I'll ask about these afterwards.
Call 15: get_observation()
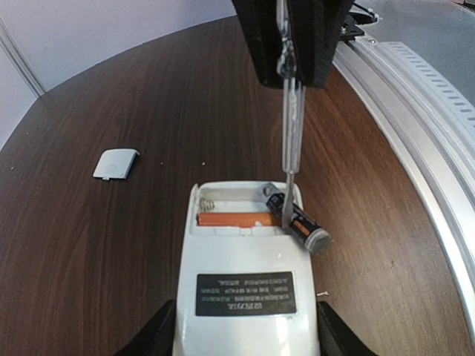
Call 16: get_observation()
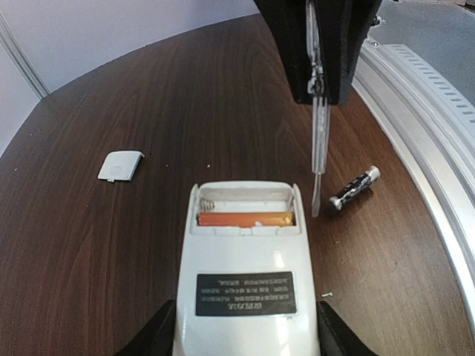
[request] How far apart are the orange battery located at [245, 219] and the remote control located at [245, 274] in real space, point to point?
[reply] around 28 millimeters
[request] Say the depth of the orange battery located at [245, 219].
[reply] around 112 millimeters
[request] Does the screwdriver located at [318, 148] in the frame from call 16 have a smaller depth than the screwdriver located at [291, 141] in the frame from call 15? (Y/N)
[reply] N
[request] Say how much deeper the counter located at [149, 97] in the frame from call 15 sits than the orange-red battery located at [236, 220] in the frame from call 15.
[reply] around 190 millimeters
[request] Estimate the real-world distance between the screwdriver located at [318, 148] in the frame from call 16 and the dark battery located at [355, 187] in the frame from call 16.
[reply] around 63 millimeters
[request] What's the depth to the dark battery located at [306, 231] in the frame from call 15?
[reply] around 93 millimeters
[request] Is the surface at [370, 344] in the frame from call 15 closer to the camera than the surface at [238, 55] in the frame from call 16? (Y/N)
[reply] Y
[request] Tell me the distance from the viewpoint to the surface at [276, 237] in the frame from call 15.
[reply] around 101 millimeters
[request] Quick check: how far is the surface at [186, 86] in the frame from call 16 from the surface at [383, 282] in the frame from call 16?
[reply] around 302 millimeters
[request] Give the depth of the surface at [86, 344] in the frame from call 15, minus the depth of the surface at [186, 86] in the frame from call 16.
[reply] -174 millimeters
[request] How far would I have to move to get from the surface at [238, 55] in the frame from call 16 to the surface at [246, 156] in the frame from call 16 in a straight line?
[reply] around 210 millimeters
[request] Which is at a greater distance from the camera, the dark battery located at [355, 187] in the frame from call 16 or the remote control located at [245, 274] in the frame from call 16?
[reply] the dark battery
